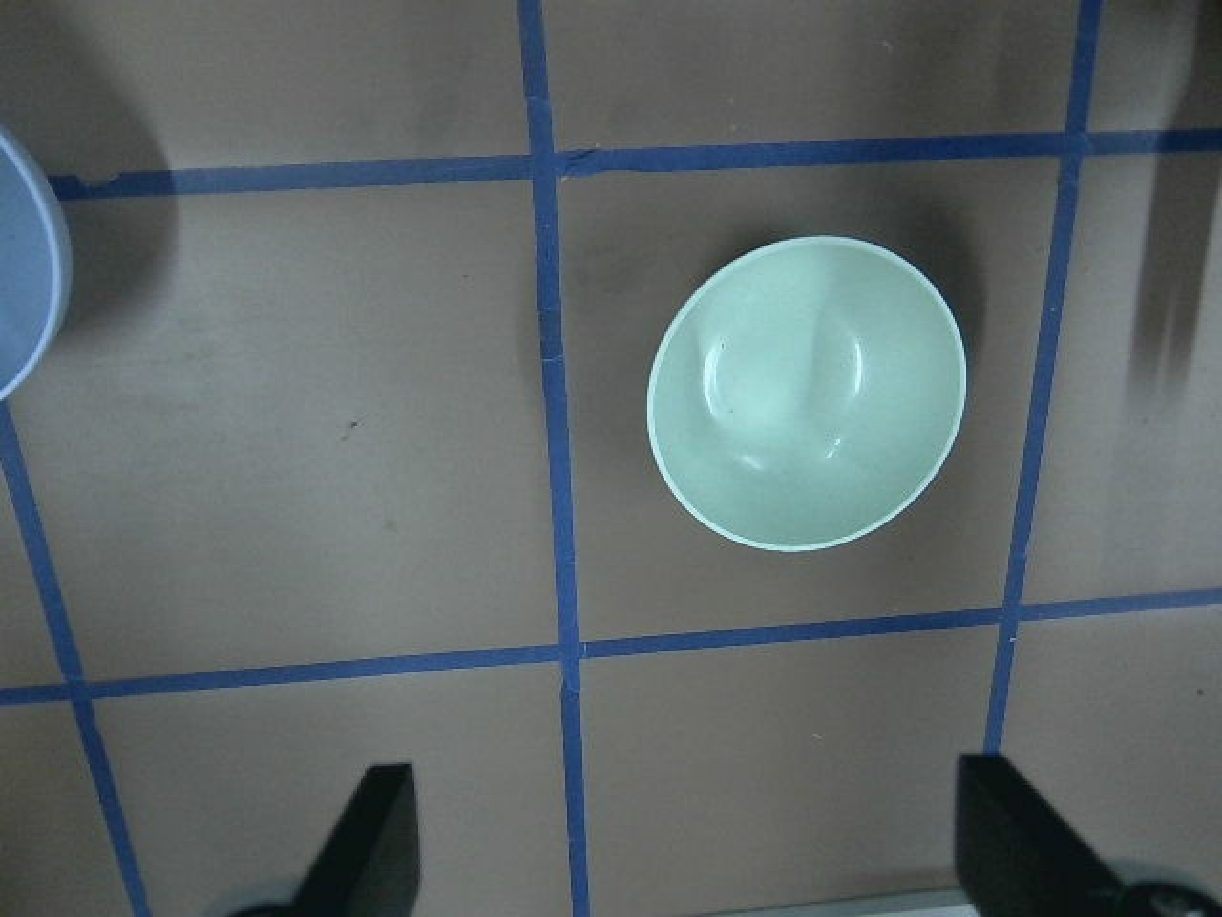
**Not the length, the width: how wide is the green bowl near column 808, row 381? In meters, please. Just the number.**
0.134

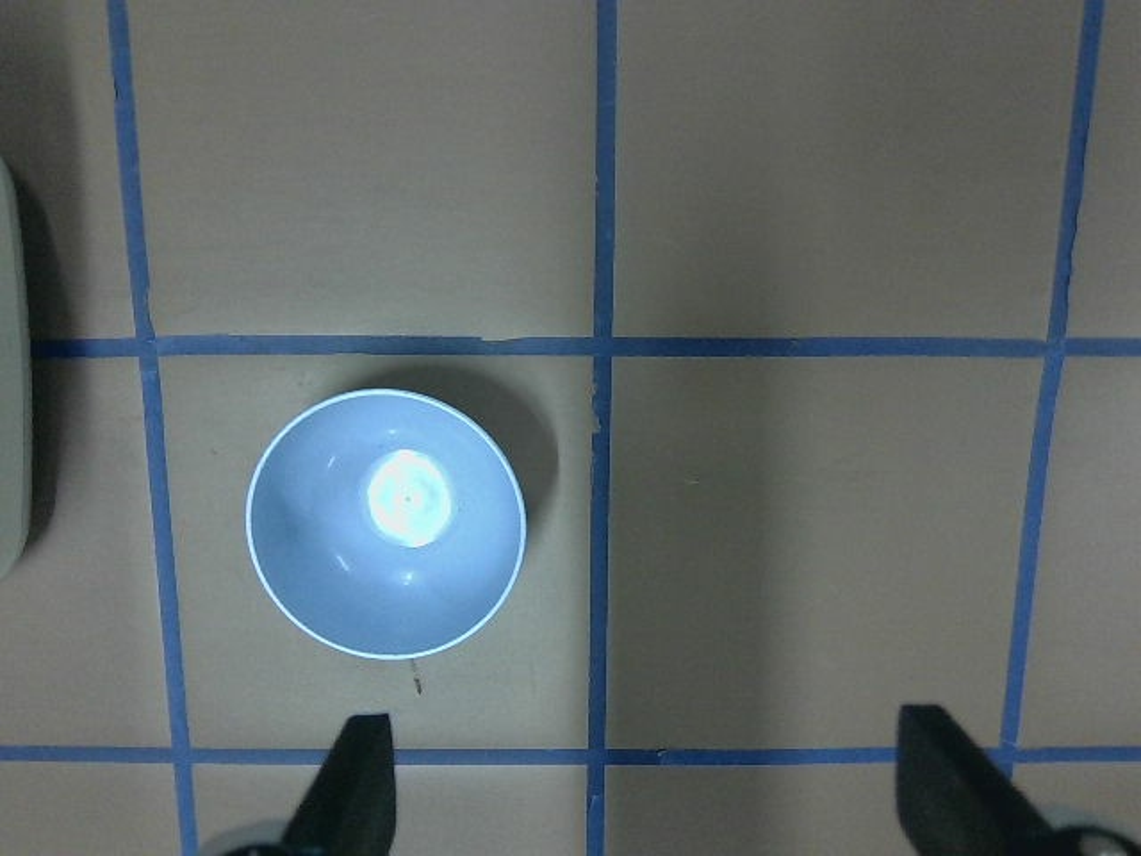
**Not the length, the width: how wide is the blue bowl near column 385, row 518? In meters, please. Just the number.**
0.135

